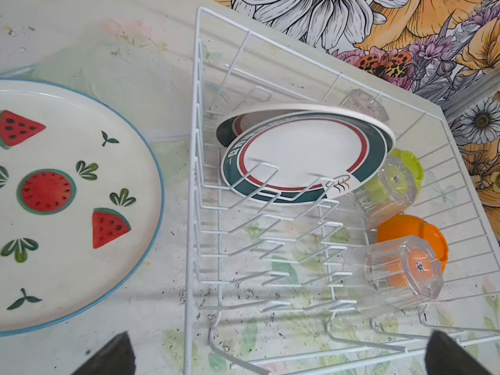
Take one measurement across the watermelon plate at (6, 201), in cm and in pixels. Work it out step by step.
Physical span ≈ 20.3 cm
Opposite edges: (16, 80), (16, 333)
Span in pixels = 333 − 80 = 253 px
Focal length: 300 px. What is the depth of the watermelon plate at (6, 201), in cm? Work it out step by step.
Distance = focal length × physical span / span in pixels = 300 × 20.3 / 253 = 24.1 cm
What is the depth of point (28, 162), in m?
0.260
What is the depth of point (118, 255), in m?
0.264
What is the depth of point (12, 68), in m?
0.304
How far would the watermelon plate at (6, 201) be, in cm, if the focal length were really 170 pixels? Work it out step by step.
Distance = focal length × physical span / span in pixels = 170 × 20.3 / 253 = 13.6 cm
